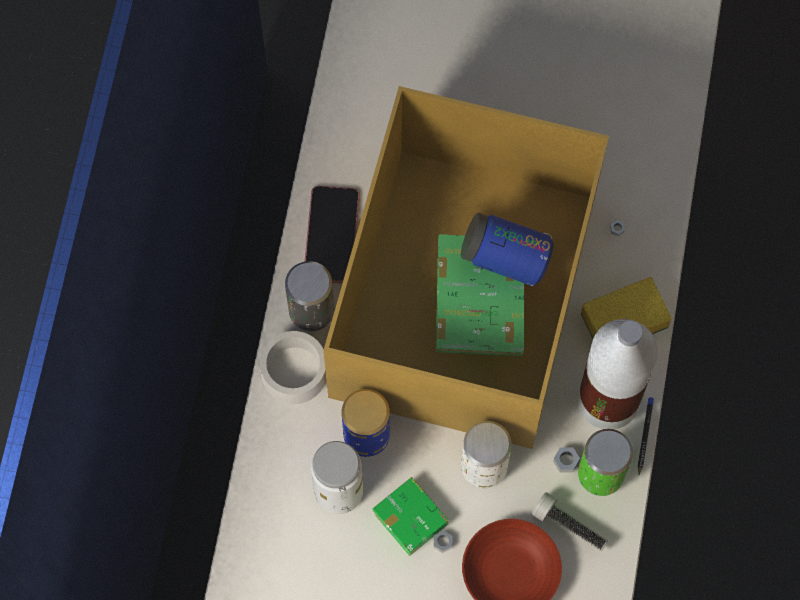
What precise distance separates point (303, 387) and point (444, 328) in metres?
0.22

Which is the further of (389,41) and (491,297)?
(389,41)

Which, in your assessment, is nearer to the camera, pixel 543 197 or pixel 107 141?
pixel 107 141

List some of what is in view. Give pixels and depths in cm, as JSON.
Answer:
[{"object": "nut", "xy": [566, 452], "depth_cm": 307.4}, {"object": "bolt", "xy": [570, 523], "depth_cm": 302.7}]

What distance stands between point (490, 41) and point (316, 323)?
1.740ft

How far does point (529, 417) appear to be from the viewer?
2947 mm

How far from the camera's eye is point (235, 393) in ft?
12.88

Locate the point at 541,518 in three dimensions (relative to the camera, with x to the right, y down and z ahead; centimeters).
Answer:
(19.7, 30.4, 302.9)

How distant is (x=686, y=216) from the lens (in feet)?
10.51

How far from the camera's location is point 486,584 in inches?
118.83

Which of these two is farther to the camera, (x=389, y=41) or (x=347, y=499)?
(x=389, y=41)

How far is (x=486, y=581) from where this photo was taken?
3.02 meters

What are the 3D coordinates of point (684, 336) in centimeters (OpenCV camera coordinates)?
(51.7, 6.6, 396.1)

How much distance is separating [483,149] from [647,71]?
1.025ft

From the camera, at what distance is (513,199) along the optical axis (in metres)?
3.21

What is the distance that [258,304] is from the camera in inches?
156.70

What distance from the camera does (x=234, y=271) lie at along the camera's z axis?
13.127 feet

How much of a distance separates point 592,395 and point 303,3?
145.4 centimetres
